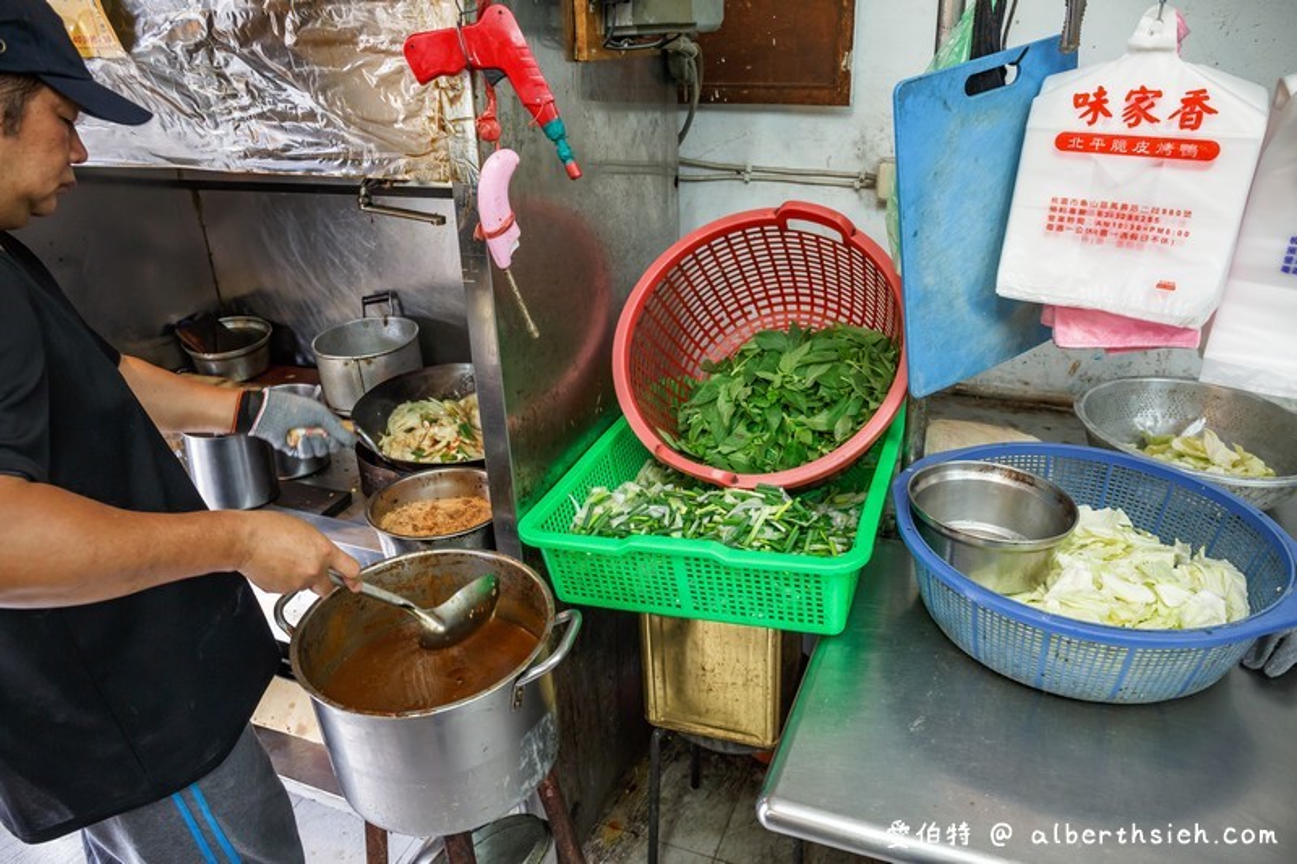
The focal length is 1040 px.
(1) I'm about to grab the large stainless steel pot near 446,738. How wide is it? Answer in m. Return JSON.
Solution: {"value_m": 0.34}
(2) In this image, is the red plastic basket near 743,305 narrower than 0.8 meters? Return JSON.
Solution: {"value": true}
